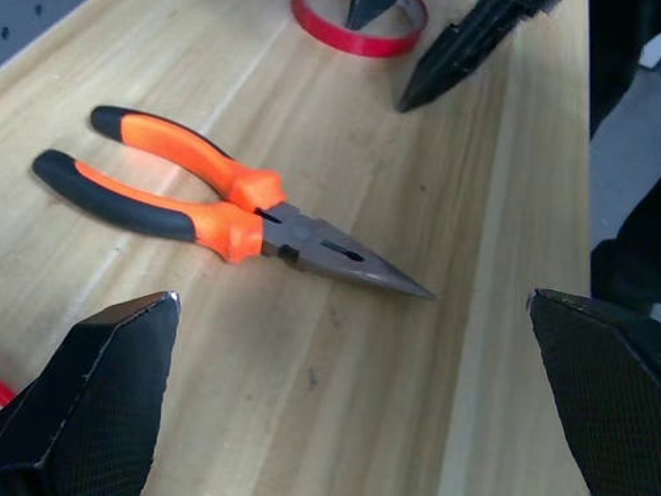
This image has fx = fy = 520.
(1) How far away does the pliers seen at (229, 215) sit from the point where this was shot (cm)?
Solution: Roughly 19.7 cm
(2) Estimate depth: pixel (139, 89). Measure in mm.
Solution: Roughly 244 mm
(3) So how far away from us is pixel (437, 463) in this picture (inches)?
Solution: Roughly 6.8 in
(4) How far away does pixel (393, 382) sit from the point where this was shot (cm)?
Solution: Roughly 18.6 cm
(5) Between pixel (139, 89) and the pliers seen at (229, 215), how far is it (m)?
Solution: Roughly 0.096 m
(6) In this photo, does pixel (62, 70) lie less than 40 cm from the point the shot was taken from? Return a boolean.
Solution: True
